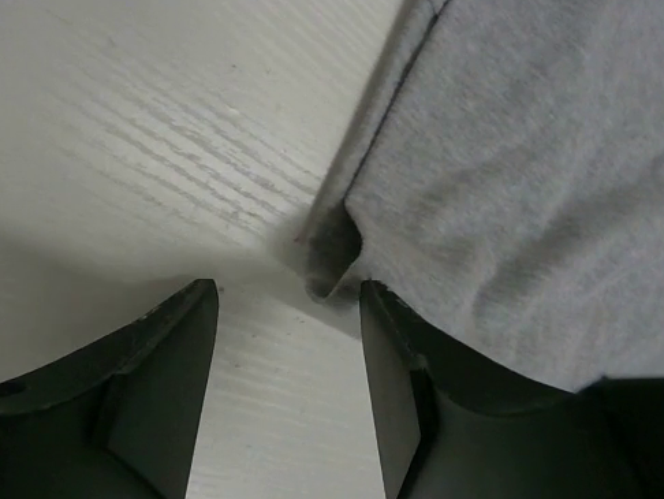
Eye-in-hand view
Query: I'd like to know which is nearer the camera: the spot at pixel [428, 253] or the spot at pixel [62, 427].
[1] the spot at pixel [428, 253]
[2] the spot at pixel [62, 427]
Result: 2
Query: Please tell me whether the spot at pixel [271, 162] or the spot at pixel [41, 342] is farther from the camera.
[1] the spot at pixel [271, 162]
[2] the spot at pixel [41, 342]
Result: 1
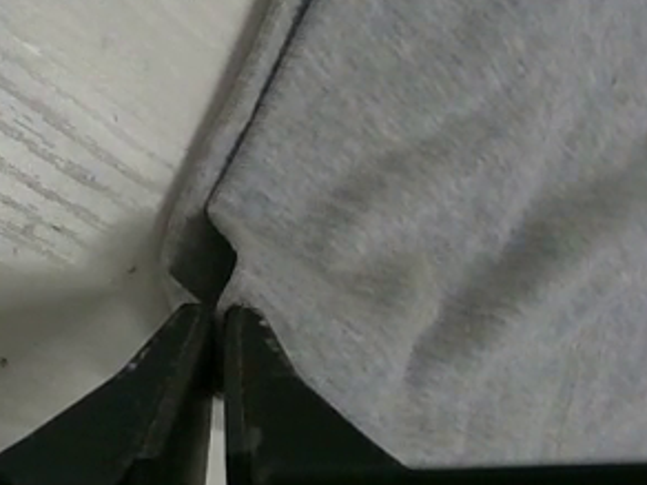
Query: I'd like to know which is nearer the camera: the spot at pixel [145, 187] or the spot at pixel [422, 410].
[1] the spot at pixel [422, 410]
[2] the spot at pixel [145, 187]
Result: 2
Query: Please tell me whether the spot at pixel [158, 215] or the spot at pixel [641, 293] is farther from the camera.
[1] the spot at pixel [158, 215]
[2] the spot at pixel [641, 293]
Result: 2
